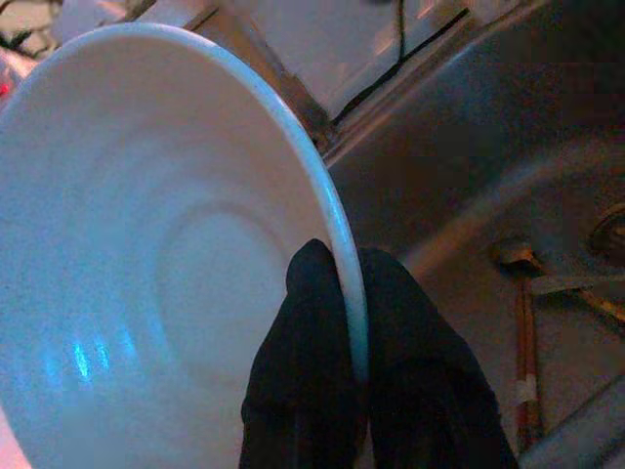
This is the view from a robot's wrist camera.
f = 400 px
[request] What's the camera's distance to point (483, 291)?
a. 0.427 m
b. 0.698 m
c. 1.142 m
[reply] a. 0.427 m
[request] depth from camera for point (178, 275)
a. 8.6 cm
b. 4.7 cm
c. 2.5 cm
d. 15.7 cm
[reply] d. 15.7 cm
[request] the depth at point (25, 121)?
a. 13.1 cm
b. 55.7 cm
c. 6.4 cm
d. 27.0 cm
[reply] a. 13.1 cm
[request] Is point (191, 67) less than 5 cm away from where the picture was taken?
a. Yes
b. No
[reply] b. No
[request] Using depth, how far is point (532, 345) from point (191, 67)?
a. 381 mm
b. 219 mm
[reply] a. 381 mm
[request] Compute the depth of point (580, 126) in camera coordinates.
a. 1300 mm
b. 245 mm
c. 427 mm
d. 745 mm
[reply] c. 427 mm
